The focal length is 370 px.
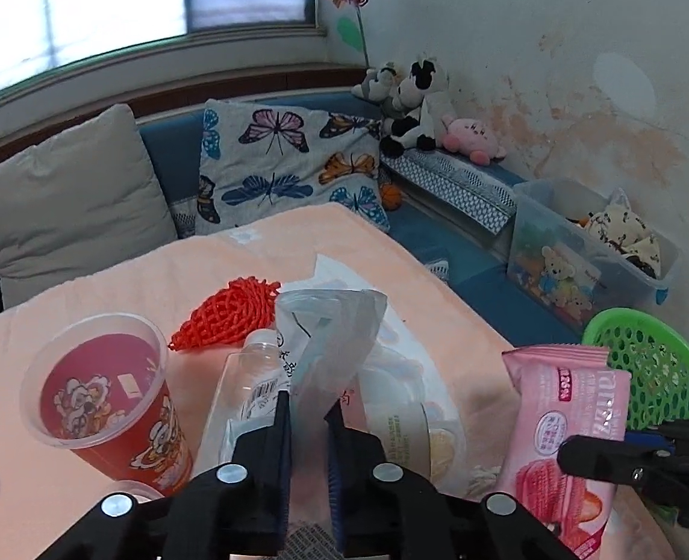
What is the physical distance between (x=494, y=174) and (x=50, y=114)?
6.016 ft

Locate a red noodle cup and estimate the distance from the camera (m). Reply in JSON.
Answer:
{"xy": [106, 400], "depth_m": 0.200}

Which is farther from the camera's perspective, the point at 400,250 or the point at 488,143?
the point at 488,143

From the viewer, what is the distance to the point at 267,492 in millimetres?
72

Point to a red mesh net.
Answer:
(226, 310)

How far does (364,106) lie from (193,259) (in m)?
1.08

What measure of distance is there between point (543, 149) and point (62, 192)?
1.40 metres

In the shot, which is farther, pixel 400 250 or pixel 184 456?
pixel 400 250

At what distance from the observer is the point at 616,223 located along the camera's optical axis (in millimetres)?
688

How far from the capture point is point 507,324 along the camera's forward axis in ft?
2.60

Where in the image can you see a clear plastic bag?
(335,334)

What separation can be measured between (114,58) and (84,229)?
3.408 ft

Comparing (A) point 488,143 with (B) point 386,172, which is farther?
(B) point 386,172

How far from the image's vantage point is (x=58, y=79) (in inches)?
43.90

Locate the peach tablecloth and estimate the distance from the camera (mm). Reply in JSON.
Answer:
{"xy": [76, 286], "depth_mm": 379}

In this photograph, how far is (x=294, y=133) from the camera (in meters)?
1.08

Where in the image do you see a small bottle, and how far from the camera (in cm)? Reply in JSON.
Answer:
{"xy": [404, 430], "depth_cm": 17.9}

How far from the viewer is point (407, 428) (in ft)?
0.59

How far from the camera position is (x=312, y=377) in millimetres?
113

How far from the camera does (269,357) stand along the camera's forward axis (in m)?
0.26

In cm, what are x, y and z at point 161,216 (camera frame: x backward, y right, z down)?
(-97.8, -52.6, -19.4)

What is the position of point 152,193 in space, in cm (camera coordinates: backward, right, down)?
(-94.0, -54.1, -25.8)
